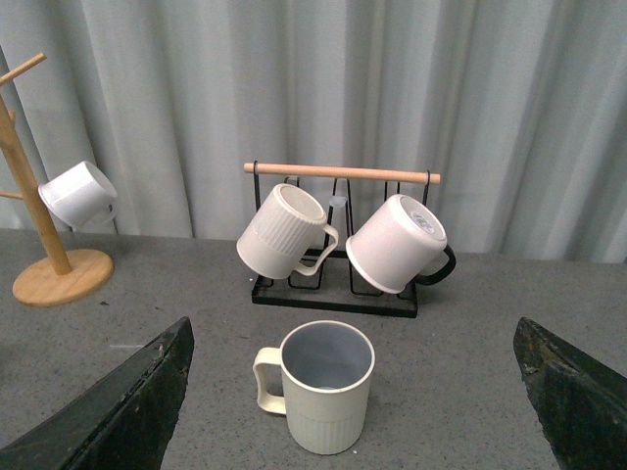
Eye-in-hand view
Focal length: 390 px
What distance separates the cup @ x=325, y=357 from the camera?
1. 20.9 centimeters 2. 40.0 centimeters
2
